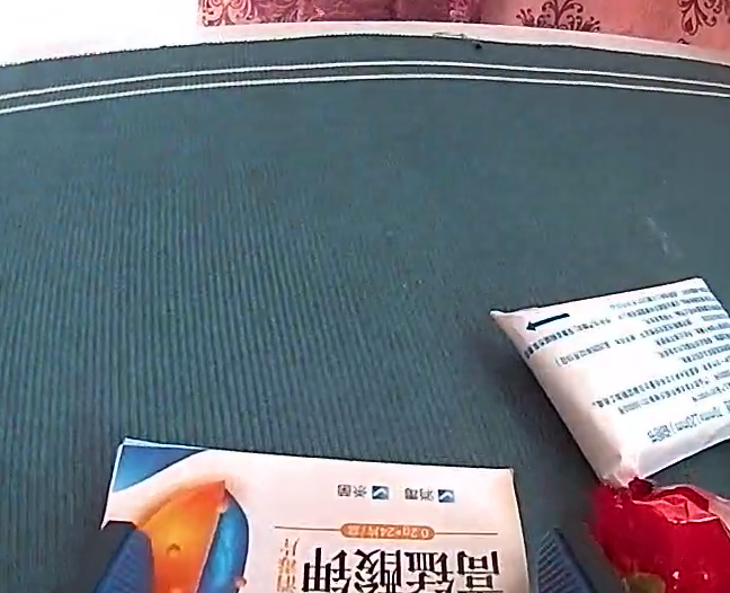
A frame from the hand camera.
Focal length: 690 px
Query: At which pixel can you see a white packet, and how far away, in centimeters?
Result: (638, 369), 16.9 centimetres
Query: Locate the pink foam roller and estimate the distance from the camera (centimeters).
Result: Not in view
Query: Is there a blue-and-white medicine box in view?
Result: Yes
